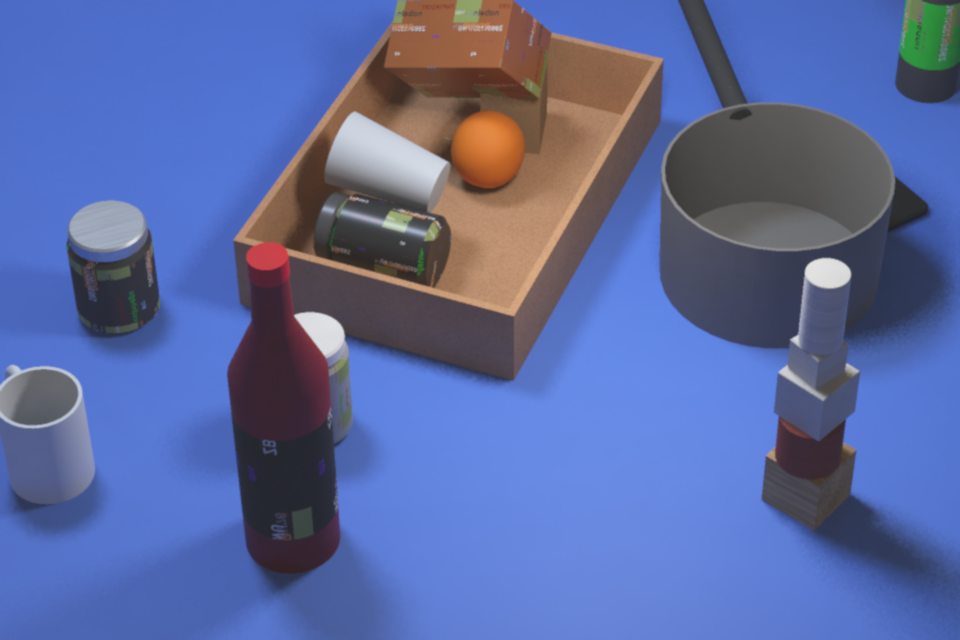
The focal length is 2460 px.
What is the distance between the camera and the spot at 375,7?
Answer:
2.49 metres
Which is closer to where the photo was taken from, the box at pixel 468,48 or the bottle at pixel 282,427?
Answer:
The bottle
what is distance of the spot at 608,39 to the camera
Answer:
2.45 metres
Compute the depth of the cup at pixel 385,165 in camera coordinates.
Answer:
2.15 metres
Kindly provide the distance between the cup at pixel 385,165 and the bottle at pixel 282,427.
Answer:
0.39 metres
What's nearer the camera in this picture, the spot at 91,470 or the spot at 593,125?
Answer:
The spot at 91,470
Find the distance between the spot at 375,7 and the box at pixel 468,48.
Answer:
0.31 metres
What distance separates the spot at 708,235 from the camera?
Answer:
2.06 metres
